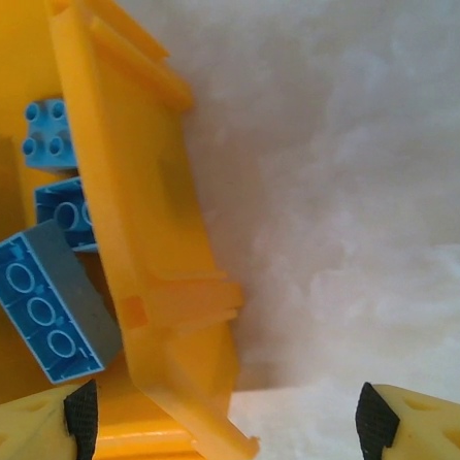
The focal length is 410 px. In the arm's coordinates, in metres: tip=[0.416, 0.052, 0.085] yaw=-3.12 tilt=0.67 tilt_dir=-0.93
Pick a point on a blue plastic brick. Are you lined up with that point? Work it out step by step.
Blue plastic brick: at (34, 273)
Spot straight below the gripper: (302, 354)
Offset right in the image ≈ -0.095 m
Offset up in the image ≈ 0.032 m
Image right, in the arm's axes = (cos(yaw), sin(yaw)) = (cos(-3.12), sin(-3.12)) = (-1.000, -0.022)
Image up, in the arm's axes = (-sin(yaw), cos(yaw)) = (0.022, -1.000)
Move = offset right × image right + offset up × image up = -0.095 × (-1.000, -0.022) + 0.032 × (0.022, -1.000) = (0.096, -0.030) m
New position = tip + move = (0.416, 0.052) + (0.096, -0.030) = (0.512, 0.022) m
Length of the move = √(0.096² + (-0.030)²) = 0.101 m
Lined up (within 0.02 m)? 0.101 ≥ 0.02, so no
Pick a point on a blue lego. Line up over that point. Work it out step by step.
Blue lego: at (48, 144)
Spot straight below the gripper: (302, 354)
Offset right in the image ≈ -0.104 m
Offset up in the image ≈ 0.090 m
Image right, in the arm's axes = (cos(yaw), sin(yaw)) = (cos(-3.12), sin(-3.12)) = (-1.000, -0.022)
Image up, in the arm's axes = (-sin(yaw), cos(yaw)) = (0.022, -1.000)
Move = offset right × image right + offset up × image up = -0.104 × (-1.000, -0.022) + 0.090 × (0.022, -1.000) = (0.106, -0.088) m
New position = tip + move = (0.416, 0.052) + (0.106, -0.088) = (0.522, -0.036) m
Length of the move = √(0.106² + (-0.088)²) = 0.138 m
Lined up before moving (within 0.02 m)? 0.138 ≥ 0.02, so no
